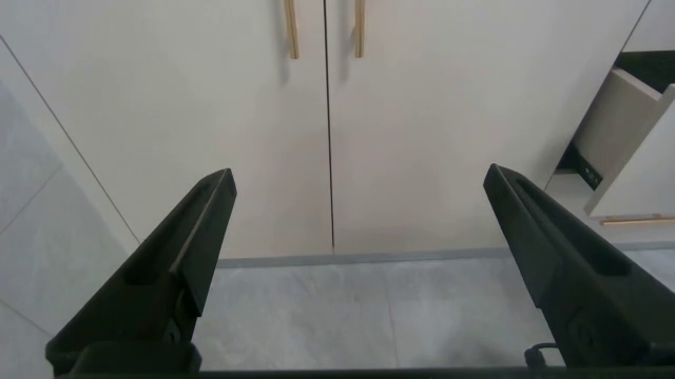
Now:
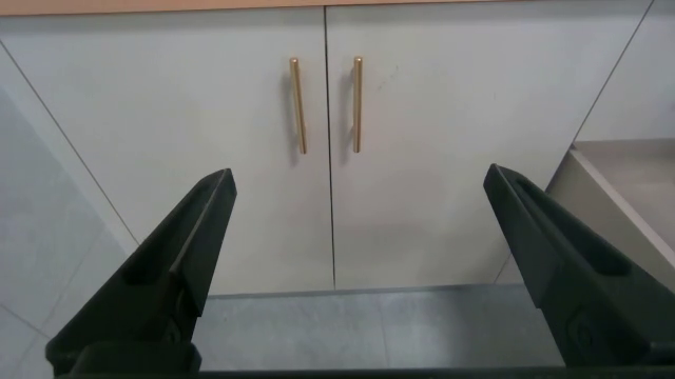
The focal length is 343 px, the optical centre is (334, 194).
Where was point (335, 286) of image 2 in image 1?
[335, 251]
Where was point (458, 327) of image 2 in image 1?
[473, 299]
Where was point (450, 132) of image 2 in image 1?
[472, 38]
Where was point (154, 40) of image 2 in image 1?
out of view
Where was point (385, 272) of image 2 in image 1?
[391, 232]
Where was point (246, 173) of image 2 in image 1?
[227, 93]
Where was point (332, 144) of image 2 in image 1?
[330, 54]
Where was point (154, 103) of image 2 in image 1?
out of view
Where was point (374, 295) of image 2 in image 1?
[379, 265]
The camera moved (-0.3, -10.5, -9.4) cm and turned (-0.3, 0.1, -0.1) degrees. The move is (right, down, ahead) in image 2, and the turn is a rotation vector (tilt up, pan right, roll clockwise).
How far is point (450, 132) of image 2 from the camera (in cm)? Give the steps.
In image 1: (472, 38)
Lens distortion: small
Without the rotation = (472, 38) rotated by (0.3, -0.1, 0.1) degrees = (472, 36)
Shift in y = 36 − 132 = -96 px
Pixels from centre = 36 − 194 = -158 px
Depth = (focal length × move down − pixels from centre × move ahead) / shift = (343 × (-10.5) − (-158) × (-9.4)) / (-96) = (-3601.5 − 1485.2) / (-96) = -5086.7 / (-96) = 53.0 cm
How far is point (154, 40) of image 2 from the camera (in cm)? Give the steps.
In image 1: out of view, so can't triangulate
Estimated depth ≈ 40.1 cm
